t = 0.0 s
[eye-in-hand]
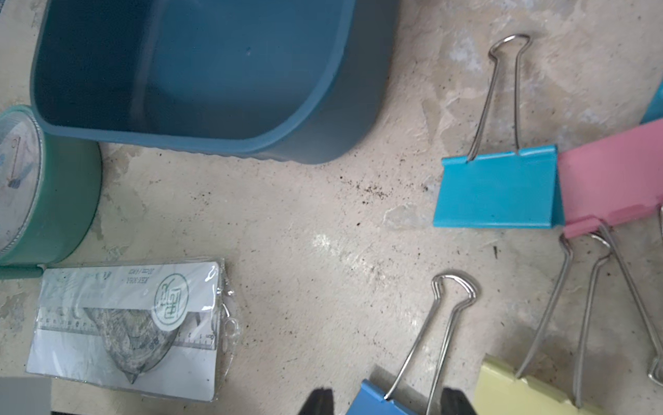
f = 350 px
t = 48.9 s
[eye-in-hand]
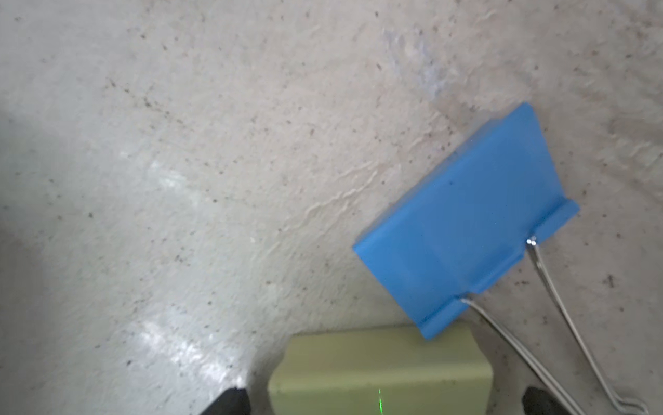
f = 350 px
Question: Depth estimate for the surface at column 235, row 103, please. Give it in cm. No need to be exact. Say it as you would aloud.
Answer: eleven centimetres

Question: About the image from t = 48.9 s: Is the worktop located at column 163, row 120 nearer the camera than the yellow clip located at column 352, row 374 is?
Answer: no

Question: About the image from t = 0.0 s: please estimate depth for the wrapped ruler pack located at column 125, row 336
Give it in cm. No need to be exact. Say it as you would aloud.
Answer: twenty-nine centimetres

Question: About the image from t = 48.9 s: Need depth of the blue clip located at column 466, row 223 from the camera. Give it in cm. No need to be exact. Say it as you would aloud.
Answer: eight centimetres

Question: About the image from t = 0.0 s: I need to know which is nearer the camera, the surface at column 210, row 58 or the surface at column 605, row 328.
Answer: the surface at column 605, row 328

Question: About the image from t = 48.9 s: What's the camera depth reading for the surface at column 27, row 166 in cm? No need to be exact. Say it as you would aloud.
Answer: twelve centimetres

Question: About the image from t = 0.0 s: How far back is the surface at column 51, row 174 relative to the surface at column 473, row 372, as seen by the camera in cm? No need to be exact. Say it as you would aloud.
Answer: fifteen centimetres

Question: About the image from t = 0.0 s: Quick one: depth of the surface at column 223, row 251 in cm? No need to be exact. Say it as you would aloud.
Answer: twenty-five centimetres

